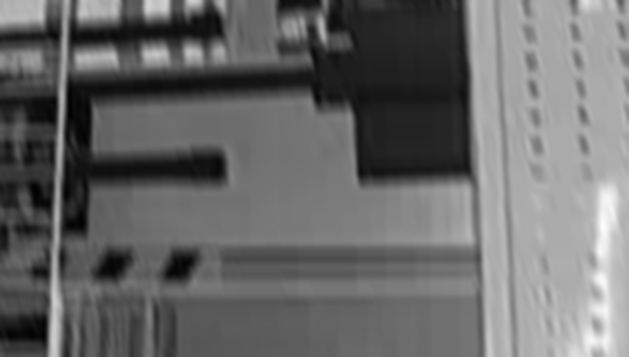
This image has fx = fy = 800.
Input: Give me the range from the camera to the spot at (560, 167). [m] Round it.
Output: Approximately 0.5 meters
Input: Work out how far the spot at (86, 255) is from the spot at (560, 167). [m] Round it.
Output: Approximately 1.9 meters
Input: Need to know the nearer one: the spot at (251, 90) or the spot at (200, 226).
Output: The spot at (251, 90)
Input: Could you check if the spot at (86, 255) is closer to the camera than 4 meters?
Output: Yes
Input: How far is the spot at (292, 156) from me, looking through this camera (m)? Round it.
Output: Approximately 2.2 meters
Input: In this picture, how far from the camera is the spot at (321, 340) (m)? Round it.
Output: Approximately 2.1 meters
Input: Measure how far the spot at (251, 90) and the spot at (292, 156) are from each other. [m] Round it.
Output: Approximately 0.8 meters
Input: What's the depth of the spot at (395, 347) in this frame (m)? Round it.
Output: Approximately 2.1 meters
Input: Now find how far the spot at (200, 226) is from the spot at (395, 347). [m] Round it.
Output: Approximately 0.6 meters
